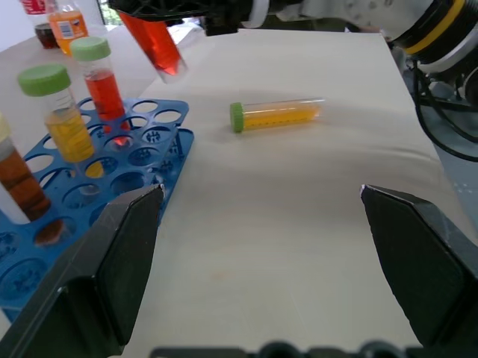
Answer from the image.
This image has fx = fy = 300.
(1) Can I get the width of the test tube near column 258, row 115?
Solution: 3.0 cm.
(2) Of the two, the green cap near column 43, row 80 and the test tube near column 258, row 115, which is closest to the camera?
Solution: The green cap.
